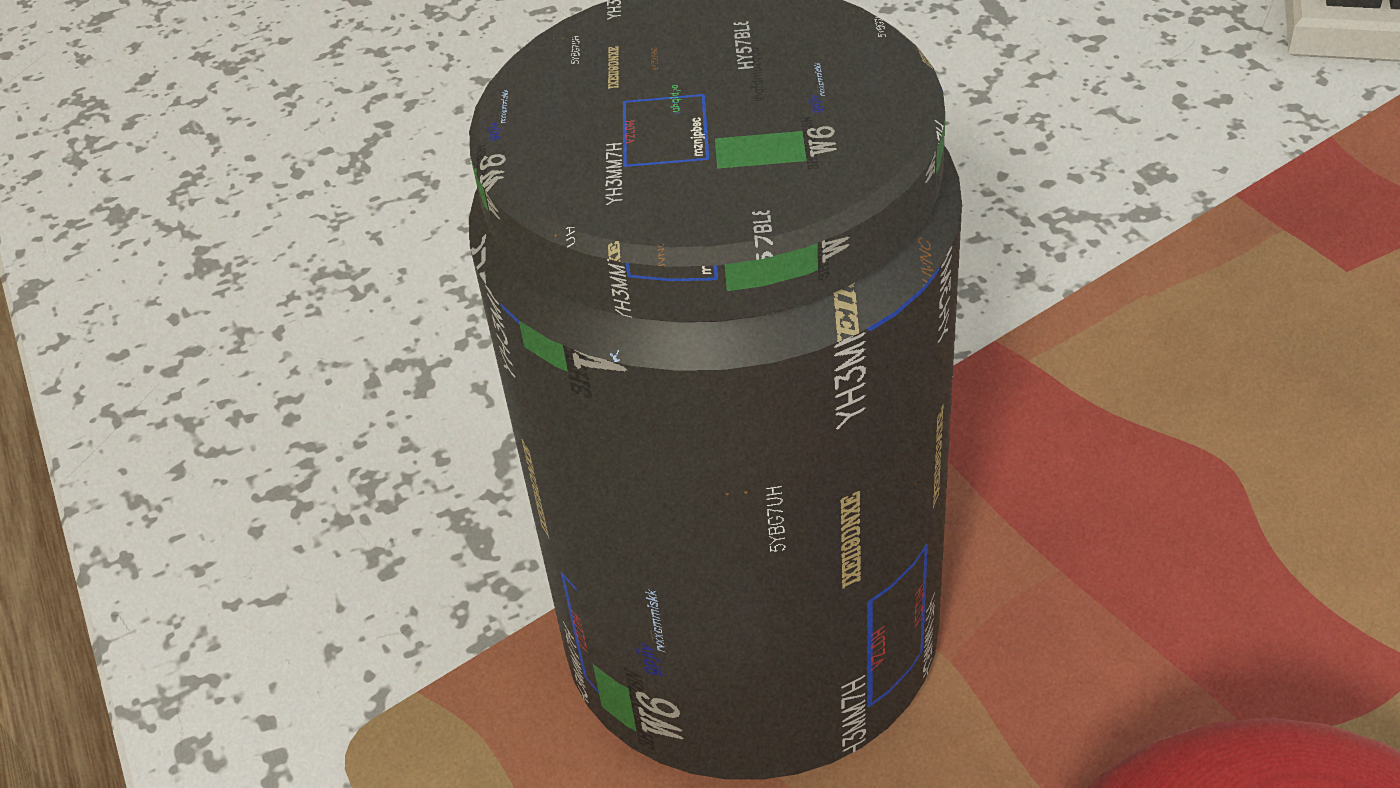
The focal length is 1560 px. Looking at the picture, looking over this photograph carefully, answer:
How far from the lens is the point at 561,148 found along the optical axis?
247 millimetres

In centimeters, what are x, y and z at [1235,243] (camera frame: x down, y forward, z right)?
(-4.2, 43.6, 15.0)

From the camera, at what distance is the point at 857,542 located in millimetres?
277

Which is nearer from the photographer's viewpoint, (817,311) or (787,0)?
(817,311)

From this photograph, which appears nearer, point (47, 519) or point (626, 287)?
point (626, 287)

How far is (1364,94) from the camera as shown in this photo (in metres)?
0.482

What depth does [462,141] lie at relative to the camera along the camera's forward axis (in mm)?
501

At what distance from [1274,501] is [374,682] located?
0.215m

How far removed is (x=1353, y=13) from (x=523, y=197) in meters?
0.351

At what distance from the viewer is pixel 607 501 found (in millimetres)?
269

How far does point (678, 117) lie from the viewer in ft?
0.823

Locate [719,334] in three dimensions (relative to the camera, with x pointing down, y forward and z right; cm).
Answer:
(-0.9, 23.8, 0.3)

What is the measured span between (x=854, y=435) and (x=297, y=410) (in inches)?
8.28

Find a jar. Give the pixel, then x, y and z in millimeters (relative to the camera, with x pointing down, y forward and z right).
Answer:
[728,364], at (-4, 238, 4)

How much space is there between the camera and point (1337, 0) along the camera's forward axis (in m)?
0.490

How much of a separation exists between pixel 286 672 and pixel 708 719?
4.31 inches

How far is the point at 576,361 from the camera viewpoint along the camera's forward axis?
24.6 cm

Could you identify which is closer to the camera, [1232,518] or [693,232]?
[693,232]
